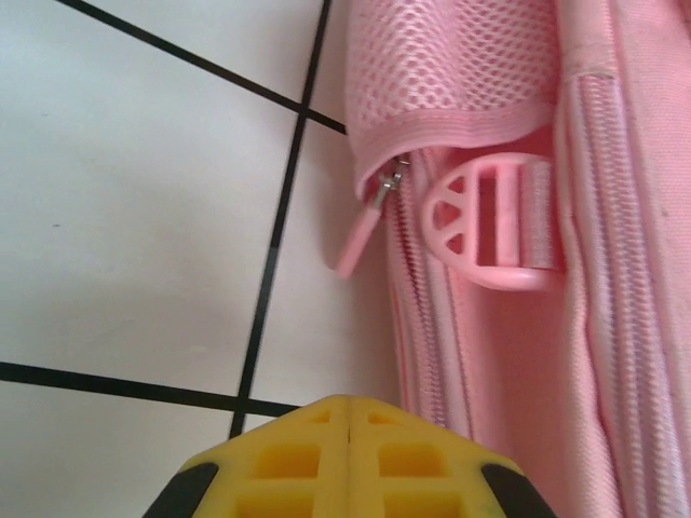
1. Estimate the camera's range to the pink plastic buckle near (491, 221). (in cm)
approx. 11.1 cm
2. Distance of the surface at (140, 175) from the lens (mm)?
approx. 119 mm
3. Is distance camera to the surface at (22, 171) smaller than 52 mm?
no
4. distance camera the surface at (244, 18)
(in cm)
approx. 14.7 cm
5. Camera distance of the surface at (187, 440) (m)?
approx. 0.111 m
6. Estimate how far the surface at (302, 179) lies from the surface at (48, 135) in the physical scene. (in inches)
approx. 2.8 in
